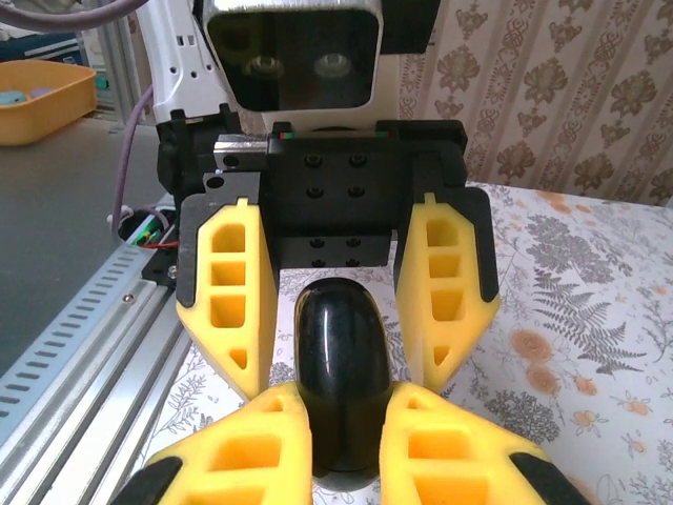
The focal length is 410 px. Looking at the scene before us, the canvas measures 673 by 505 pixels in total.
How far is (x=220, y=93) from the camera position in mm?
393

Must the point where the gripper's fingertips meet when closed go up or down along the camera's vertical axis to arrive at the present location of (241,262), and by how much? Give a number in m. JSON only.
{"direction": "up", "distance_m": 0.032}

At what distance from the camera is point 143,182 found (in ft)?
1.922

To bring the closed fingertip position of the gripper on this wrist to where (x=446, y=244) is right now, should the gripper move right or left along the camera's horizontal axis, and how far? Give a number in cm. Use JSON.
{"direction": "right", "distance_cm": 3.5}

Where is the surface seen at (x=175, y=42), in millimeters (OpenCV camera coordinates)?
(-146, -186, 361)

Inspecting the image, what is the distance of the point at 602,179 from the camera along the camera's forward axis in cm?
74.2

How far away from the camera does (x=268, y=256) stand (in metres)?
0.148

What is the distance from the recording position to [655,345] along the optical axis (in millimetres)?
421

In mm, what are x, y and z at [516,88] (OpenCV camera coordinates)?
(290, -267, 667)

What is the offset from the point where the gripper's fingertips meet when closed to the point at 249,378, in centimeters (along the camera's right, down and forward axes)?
(-2.7, 0.1, 2.5)

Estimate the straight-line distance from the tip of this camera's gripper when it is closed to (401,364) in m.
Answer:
0.292

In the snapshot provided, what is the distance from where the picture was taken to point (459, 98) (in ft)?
2.252

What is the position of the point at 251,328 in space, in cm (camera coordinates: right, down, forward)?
(-2.6, 2.3, 12.2)

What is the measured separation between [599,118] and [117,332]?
2.522 ft

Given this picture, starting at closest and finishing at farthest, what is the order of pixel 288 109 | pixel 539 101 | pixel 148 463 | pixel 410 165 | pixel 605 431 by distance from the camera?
pixel 148 463 → pixel 288 109 → pixel 410 165 → pixel 605 431 → pixel 539 101

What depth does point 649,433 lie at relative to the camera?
1.112 feet

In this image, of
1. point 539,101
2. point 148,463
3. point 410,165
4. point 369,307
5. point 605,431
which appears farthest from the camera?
point 539,101

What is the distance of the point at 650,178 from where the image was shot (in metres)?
0.732

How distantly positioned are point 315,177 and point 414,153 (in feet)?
0.122

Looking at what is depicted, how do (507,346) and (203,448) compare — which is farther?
(507,346)

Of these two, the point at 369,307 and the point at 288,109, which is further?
the point at 288,109

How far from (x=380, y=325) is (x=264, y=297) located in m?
0.052

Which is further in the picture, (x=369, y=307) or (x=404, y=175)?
(x=404, y=175)

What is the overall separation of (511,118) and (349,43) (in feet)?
2.247

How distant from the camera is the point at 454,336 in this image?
12.1 centimetres

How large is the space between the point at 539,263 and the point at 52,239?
585 mm
